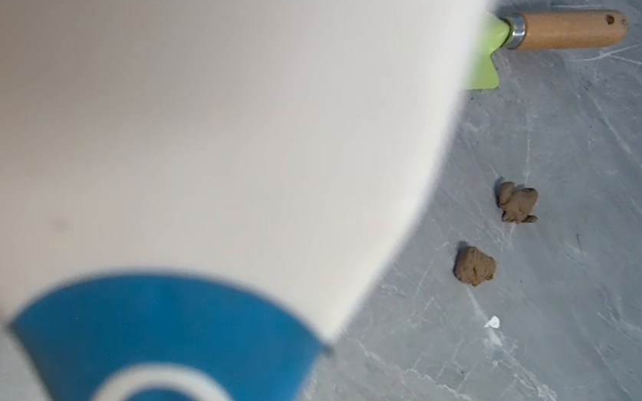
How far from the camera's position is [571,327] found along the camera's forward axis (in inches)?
16.06

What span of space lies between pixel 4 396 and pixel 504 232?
0.311 m

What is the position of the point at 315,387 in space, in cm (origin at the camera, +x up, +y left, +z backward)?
(-8.9, 0.5, -26.9)

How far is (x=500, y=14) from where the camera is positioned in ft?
1.317

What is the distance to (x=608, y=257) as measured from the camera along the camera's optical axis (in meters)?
0.444

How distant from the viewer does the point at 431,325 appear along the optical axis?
0.325m

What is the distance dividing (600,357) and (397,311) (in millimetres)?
191

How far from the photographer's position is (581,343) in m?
0.412

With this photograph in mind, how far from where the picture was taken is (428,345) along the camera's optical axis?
0.322 metres

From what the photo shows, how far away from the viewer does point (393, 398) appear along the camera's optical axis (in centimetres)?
30.1

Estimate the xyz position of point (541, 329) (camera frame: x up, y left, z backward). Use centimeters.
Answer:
(-7.9, -13.5, -38.7)

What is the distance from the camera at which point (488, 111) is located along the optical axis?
0.379m

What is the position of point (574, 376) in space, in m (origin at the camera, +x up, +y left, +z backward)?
(-0.111, -0.160, -0.403)

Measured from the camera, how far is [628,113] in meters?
0.487
